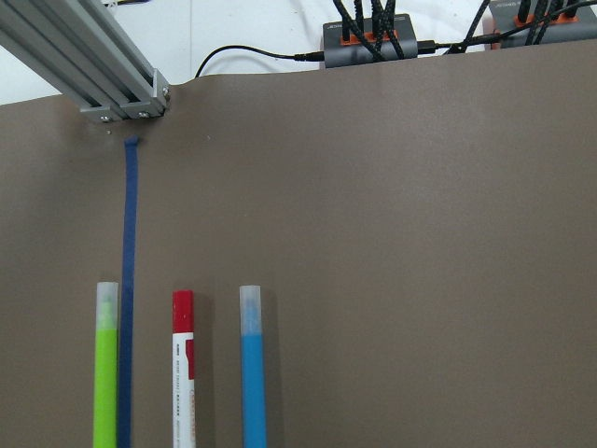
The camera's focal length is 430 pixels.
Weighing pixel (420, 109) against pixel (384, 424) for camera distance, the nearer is pixel (384, 424).
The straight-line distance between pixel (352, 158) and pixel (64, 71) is 21.6 cm.
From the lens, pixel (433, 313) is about 30.9 cm away.
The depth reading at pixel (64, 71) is 29.8 cm.
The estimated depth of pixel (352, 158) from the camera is 34.2 cm.
